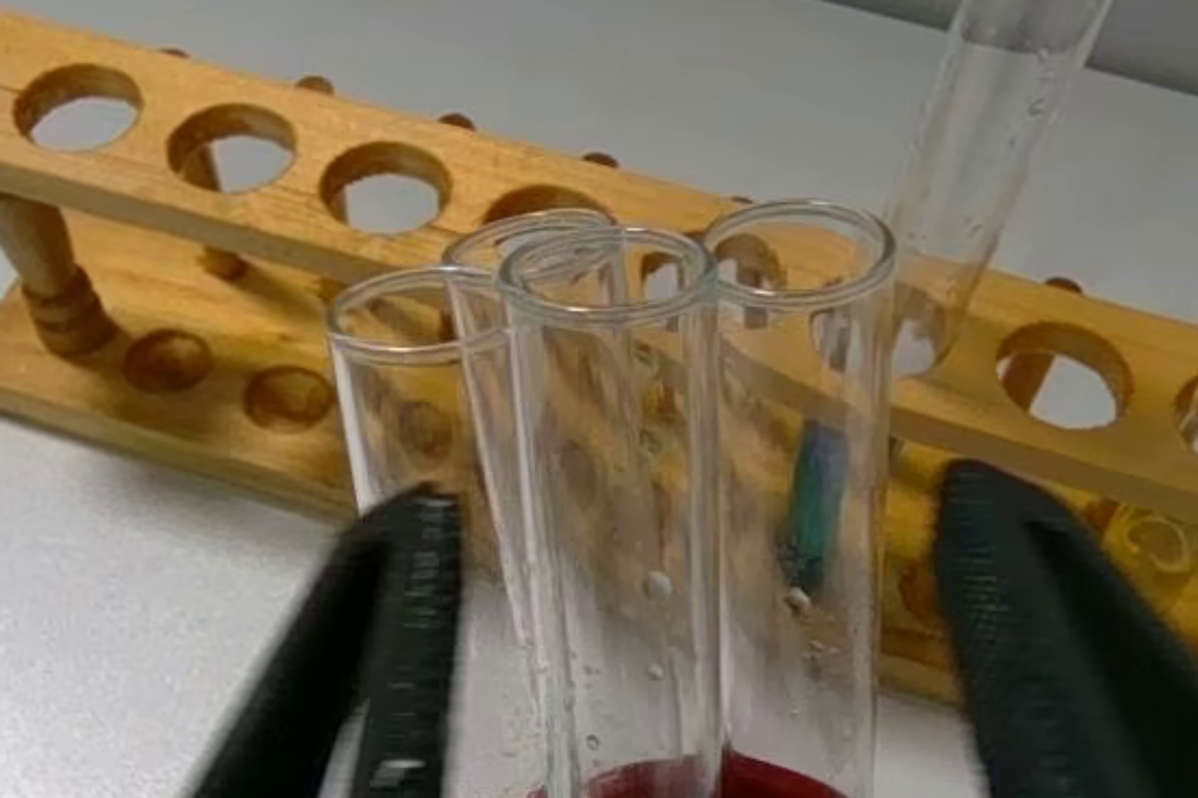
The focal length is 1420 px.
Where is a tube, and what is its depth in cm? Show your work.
Location: (959, 142)
Edges: (951, 29), (1069, 81)
Size in pixels = sqrt((1069 - 951)^2 + (81 - 29)^2) = 129 px
Real size: about 1.6 cm
Distance from the camera = focal length * real size / size in pixels = 1420 * 1.6 / 129 = 17.6 cm
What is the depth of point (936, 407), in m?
0.224
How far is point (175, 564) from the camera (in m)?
0.304
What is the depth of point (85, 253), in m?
0.329
